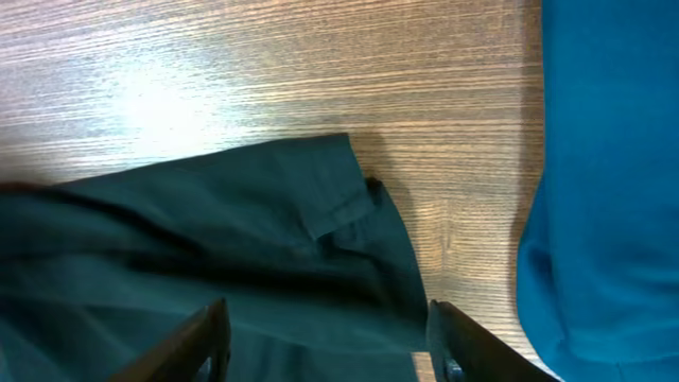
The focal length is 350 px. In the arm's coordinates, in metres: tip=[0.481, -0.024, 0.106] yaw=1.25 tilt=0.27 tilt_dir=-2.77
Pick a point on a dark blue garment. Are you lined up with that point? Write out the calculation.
Dark blue garment: at (597, 288)
Where the gripper would land: (369, 211)
Offset right in the picture ≈ 0.112 m
Offset up in the picture ≈ -0.026 m
Picture right, in the arm's axes = (cos(yaw), sin(yaw)) = (cos(1.25), sin(1.25)) = (0.315, 0.949)
Picture up, in the arm's axes = (-sin(yaw), cos(yaw)) = (-0.949, 0.315)
Move = offset right × picture right + offset up × picture up = 0.112 × (0.315, 0.949) + (-0.026) × (-0.949, 0.315) = (0.060, 0.098) m
Goal = tip + move = (0.481, -0.024) + (0.060, 0.098) = (0.541, 0.074) m
Length of the move = √(0.060² + 0.098²) = 0.115 m
Lined up (within 0.02 m)? 0.115 ≥ 0.02, so no
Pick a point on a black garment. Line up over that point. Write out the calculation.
Black garment: at (258, 226)
Where the gripper would land: (369, 211)
Offset right in the picture ≈ -0.071 m
Offset up in the picture ≈ -0.016 m
Picture right, in the arm's axes = (cos(yaw), sin(yaw)) = (cos(1.25), sin(1.25)) = (0.315, 0.949)
Picture up, in the arm's axes = (-sin(yaw), cos(yaw)) = (-0.949, 0.315)
Move = offset right × picture right + offset up × picture up = -0.071 × (0.315, 0.949) + (-0.016) × (-0.949, 0.315) = (-0.007, -0.072) m
Goal = tip + move = (0.481, -0.024) + (-0.007, -0.072) = (0.474, -0.096) m
Length of the move = √((-0.007)² + (-0.072)²) = 0.072 m
Already lined up (within 0.02 m)? 0.072 ≥ 0.02, so no
